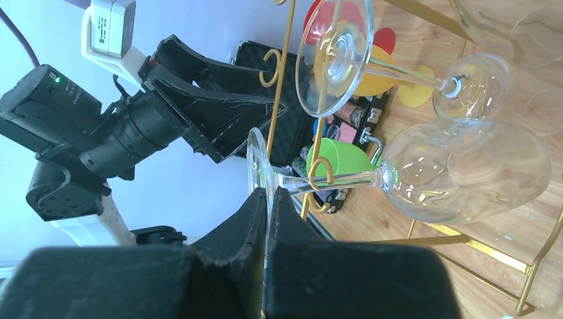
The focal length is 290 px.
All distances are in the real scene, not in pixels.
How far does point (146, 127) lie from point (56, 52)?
1.611ft

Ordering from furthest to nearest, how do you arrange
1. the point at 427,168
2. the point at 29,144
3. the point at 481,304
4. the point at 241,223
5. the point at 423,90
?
the point at 423,90, the point at 481,304, the point at 29,144, the point at 427,168, the point at 241,223

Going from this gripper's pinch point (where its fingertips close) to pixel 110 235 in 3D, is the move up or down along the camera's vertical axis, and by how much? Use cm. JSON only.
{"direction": "down", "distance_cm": 8.6}

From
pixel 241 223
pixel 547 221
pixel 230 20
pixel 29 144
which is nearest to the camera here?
pixel 241 223

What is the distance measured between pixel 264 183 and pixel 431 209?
9.6 cm

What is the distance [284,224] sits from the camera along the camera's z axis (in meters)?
0.092

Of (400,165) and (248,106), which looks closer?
(400,165)

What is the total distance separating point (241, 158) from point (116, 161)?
0.579 m

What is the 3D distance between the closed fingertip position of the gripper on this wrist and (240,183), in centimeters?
76.6

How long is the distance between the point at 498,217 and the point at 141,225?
2.735 feet

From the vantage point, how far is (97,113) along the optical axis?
0.271m

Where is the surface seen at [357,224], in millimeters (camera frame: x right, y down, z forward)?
(168, 142, 605)

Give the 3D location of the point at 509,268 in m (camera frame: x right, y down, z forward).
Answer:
(0.298, 0.142, 0.364)

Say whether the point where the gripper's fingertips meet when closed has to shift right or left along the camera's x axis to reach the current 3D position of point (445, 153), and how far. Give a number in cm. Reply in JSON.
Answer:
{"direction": "right", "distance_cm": 9.9}

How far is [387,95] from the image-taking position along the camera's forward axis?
1.799ft

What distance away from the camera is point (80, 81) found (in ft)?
2.024

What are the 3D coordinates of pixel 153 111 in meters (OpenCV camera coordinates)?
(-0.117, -0.043, 0.263)

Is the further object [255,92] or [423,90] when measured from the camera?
[423,90]

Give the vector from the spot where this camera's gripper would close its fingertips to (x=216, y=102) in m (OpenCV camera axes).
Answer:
(-0.048, -0.067, 0.099)

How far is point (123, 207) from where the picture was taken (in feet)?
2.558

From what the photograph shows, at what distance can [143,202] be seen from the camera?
2.613ft

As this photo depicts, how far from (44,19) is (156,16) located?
20.5 cm

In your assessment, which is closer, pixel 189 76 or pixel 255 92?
pixel 189 76

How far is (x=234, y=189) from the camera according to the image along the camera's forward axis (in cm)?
90.6

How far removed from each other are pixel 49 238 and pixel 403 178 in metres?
0.902

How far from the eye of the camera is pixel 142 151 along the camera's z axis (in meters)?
0.286

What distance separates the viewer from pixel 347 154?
440 millimetres
